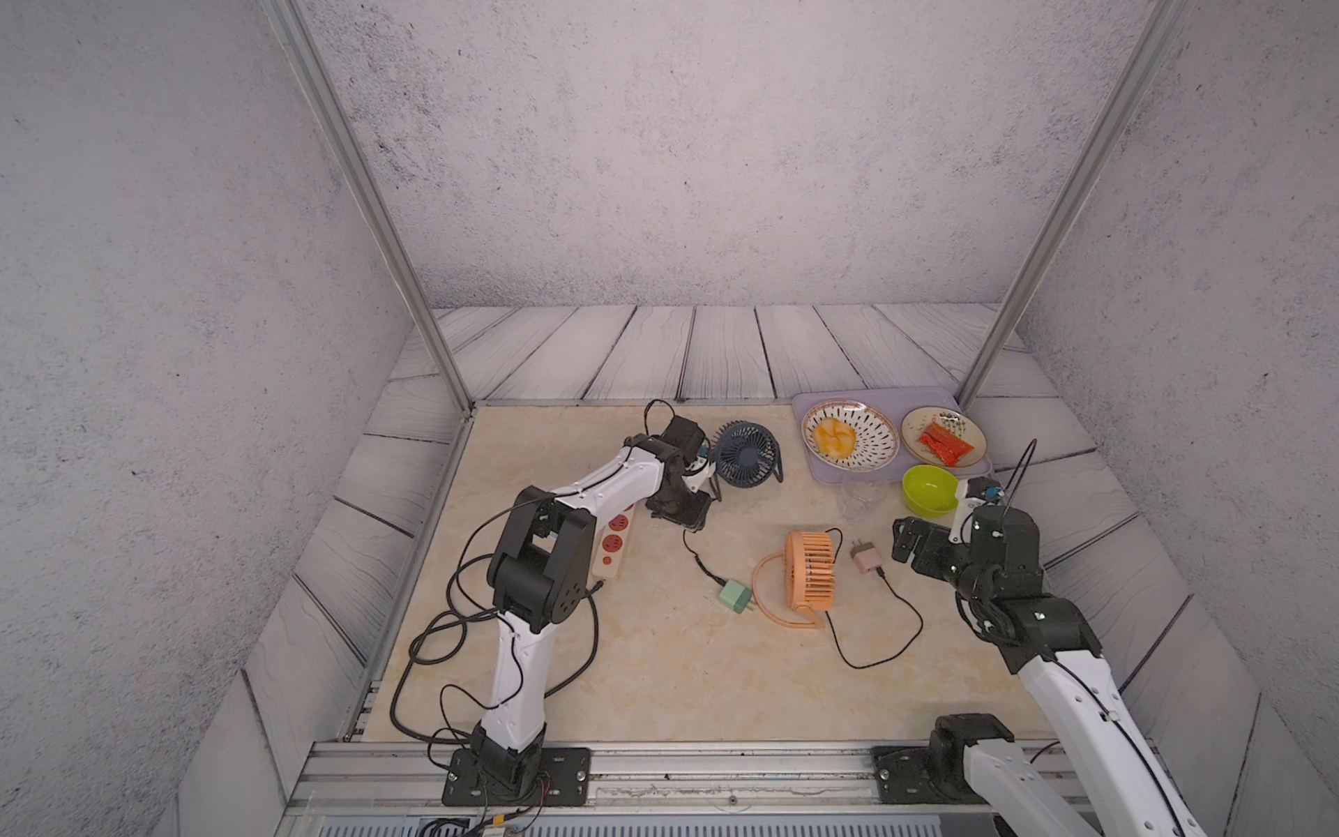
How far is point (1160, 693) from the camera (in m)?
0.76
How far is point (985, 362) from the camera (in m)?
1.16
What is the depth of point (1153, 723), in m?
0.77
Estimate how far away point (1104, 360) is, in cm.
85.4
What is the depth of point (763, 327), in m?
1.12
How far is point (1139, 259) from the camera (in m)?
0.79
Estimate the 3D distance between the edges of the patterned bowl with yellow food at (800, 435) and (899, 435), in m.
0.21
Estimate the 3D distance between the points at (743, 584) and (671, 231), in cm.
64.9
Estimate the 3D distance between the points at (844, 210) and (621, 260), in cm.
41.6
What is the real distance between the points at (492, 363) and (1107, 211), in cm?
118.4
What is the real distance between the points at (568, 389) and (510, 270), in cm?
31.9
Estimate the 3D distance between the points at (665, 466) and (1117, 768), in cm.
53.4
